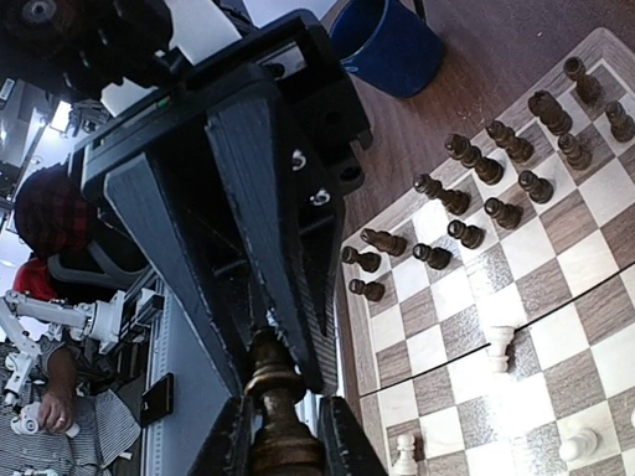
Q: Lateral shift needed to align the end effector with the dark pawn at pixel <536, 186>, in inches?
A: Right by 5.8 inches.
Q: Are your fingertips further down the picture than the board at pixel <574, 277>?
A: Yes.
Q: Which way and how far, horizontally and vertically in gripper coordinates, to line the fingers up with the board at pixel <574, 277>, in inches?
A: Right by 6.3 inches, then down by 1.2 inches.
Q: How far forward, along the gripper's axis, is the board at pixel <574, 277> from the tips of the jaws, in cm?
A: 9.3 centimetres.
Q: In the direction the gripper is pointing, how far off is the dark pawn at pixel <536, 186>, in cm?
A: 13.4 centimetres.
